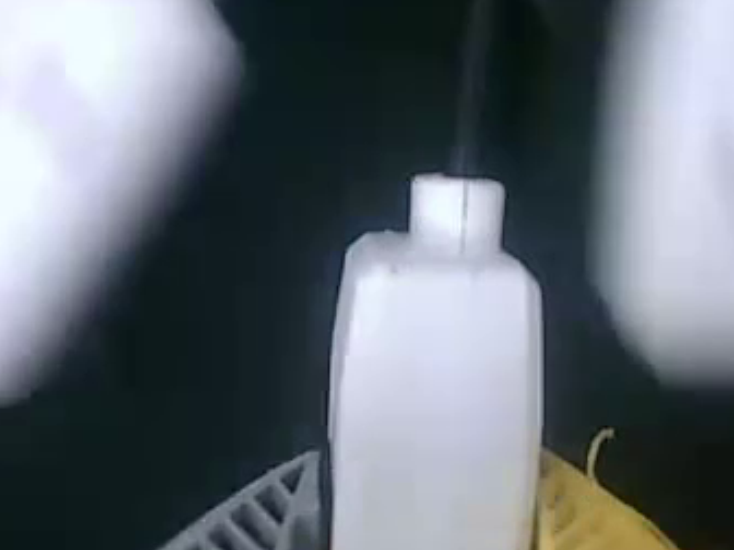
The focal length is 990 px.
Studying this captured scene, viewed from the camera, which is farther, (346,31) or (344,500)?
(346,31)

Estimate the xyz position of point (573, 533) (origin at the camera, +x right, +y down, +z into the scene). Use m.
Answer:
(0.024, 0.030, 0.111)

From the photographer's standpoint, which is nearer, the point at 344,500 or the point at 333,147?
the point at 344,500

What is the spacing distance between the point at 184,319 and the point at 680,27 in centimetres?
9.6

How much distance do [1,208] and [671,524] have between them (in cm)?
12.3

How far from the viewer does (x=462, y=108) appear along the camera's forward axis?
166 millimetres

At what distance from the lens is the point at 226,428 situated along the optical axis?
0.580 feet

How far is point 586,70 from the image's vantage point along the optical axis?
0.162m

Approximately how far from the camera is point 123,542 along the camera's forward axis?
0.595 ft

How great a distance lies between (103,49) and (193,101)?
1.5 centimetres

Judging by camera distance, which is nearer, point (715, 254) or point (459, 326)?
point (459, 326)

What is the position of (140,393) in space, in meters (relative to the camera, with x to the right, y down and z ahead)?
(-0.040, 0.021, 0.179)

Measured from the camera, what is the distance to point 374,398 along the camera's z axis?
112 mm

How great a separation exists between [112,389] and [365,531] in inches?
3.17

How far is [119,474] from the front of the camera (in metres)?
0.181

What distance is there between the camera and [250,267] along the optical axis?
0.173m

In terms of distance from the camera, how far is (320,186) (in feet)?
0.558

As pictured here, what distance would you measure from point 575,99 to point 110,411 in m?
0.097

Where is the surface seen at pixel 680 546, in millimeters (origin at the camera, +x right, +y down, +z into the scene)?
(55, 47, 167)

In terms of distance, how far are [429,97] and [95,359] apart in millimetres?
74

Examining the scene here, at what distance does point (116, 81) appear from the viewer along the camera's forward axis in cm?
16.1
